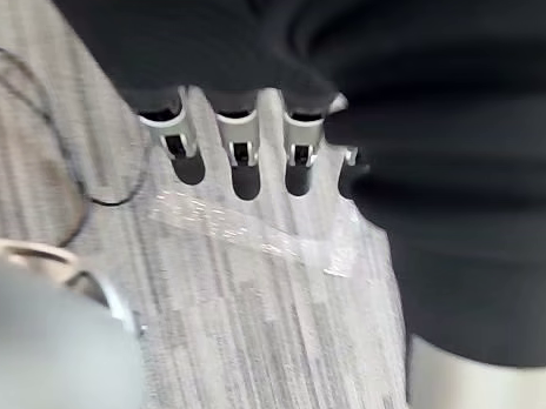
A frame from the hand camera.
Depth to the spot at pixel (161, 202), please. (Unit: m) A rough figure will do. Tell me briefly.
The camera is 0.57 metres from the spot at pixel (161, 202).
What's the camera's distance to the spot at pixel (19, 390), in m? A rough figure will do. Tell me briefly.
I'd estimate 0.08 metres.
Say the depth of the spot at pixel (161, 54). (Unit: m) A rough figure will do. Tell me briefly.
Looks like 0.08 metres.
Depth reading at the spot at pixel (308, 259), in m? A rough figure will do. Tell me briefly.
Close to 0.64 metres.
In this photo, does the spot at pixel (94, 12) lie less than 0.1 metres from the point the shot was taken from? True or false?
true
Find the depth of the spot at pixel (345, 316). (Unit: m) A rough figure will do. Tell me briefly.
Approximately 0.65 metres.
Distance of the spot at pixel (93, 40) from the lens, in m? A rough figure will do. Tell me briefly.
It's roughly 0.08 metres from the lens.
